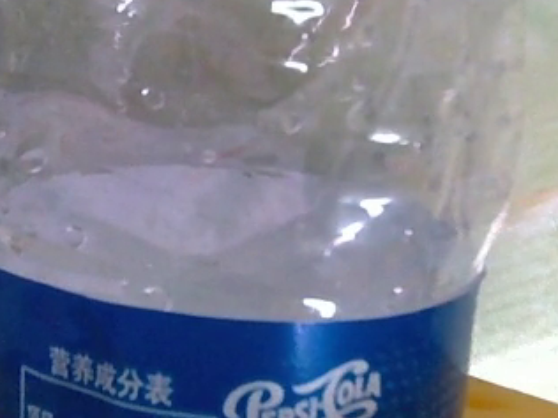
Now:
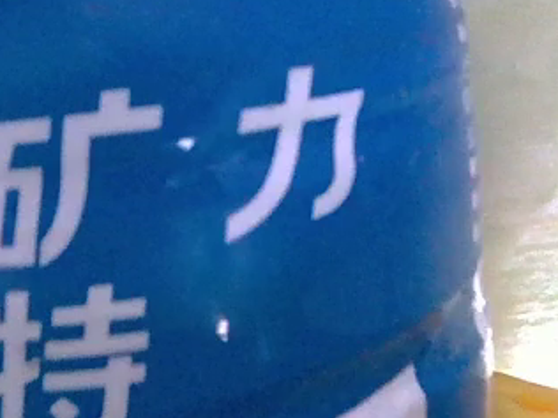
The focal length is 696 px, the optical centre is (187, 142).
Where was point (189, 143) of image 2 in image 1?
out of view
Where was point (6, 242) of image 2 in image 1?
out of view
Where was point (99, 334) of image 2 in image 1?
out of view
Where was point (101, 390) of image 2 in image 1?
out of view
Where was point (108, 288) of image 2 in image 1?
out of view
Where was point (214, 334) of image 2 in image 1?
out of view
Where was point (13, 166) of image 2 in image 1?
out of view
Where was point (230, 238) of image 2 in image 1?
out of view
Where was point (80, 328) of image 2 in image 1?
out of view
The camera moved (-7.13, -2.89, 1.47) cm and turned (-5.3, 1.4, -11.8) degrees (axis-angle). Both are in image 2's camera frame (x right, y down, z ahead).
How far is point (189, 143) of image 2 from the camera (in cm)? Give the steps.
Match in image 1: out of view, so can't triangulate
Depth ≈ 5.2 cm
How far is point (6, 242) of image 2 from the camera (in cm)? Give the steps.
Match in image 1: out of view, so can't triangulate
Depth ≈ 5.2 cm
